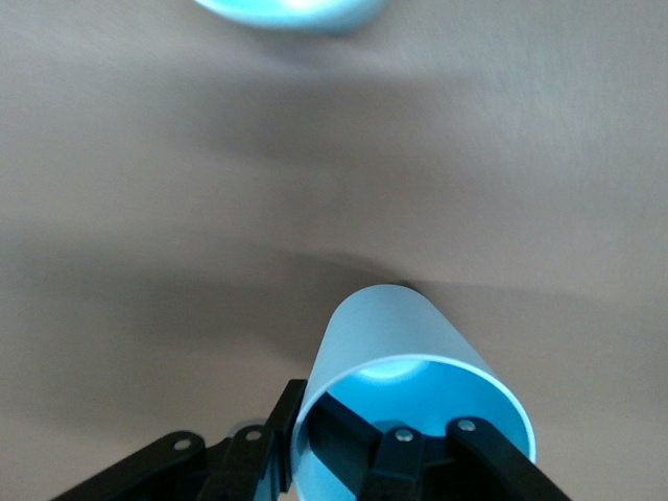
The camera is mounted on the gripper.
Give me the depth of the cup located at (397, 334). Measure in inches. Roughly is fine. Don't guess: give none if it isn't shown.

6 inches

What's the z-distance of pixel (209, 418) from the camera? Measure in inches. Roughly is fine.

10 inches

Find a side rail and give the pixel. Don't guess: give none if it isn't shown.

none

